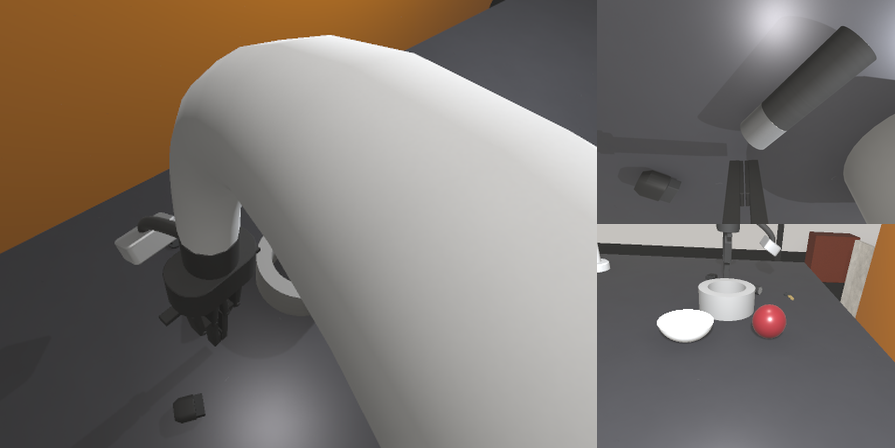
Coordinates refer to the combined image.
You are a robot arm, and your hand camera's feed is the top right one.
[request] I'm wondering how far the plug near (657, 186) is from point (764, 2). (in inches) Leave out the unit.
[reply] 5.5
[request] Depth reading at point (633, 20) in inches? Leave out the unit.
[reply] 3.3
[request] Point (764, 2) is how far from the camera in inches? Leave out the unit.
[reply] 3.1
